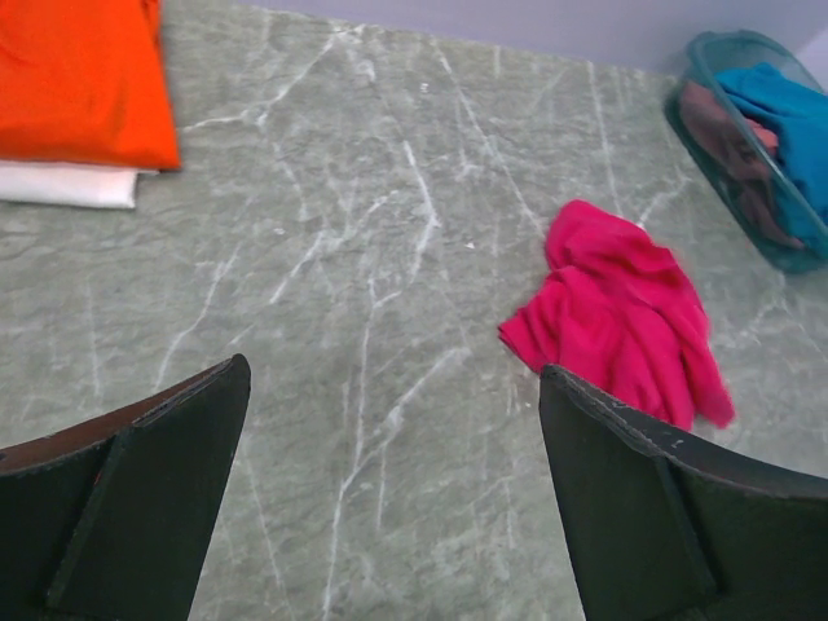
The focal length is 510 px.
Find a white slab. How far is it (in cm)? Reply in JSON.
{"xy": [65, 184], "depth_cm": 36.1}
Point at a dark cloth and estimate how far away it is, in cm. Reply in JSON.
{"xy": [725, 149], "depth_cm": 63.8}
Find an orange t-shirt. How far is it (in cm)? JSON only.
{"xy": [78, 78], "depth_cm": 36.1}
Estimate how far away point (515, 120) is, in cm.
58.5
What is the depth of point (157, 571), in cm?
9.8
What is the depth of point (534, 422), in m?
0.430
